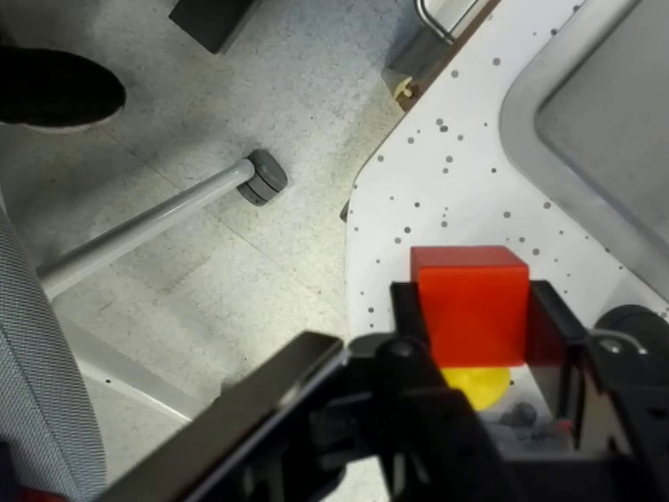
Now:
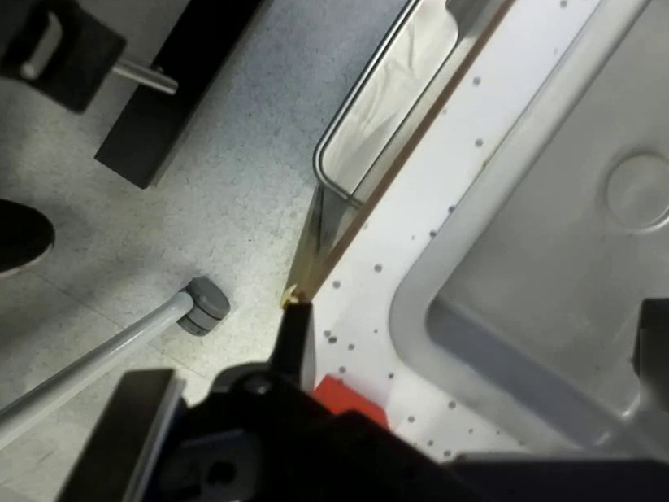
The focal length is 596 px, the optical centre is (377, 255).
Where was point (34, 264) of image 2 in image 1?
[104, 122]
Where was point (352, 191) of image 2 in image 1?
[451, 28]
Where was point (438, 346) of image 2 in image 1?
[543, 144]
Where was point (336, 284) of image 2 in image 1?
[454, 73]
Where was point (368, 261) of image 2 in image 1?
[487, 54]
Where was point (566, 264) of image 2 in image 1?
[661, 108]
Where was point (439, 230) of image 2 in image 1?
[560, 29]
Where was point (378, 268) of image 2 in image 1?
[496, 61]
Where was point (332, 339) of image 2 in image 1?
[444, 128]
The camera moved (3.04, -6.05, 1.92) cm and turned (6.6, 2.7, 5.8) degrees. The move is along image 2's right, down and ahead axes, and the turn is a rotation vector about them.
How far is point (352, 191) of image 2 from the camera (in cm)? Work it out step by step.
Same point in image 1: (451, 28)
Lens distortion: small
Without the rotation = (451, 28) rotated by (-6.6, -2.7, -5.8) degrees = (402, 100)
Shift in y = 100 − 191 = -91 px
Pixels from centre = 100 − 255 = -155 px
Depth = (focal length × move down − pixels from centre × move ahead) ÷ shift = (596 × (-6.05) − (-155) × 1.92) ÷ (-91) = (-3605.8 − (-297.6)) ÷ (-91) = -3308.2 ÷ (-91) = 36.4 cm
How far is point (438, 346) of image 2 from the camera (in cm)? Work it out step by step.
Same point in image 1: (543, 144)
Lens distortion: small
Without the rotation = (543, 144) rotated by (-6.6, -2.7, -5.8) degrees = (502, 200)
Shift in y = 200 − 346 = -146 px
Pixels from centre = 200 − 255 = -55 px
Depth = (focal length × move down − pixels from centre × move ahead) ÷ shift = (596 × (-6.05) − (-55) × 1.92) ÷ (-146) = (-3605.8 − (-105.6)) ÷ (-146) = -3500.2 ÷ (-146) = 24.0 cm
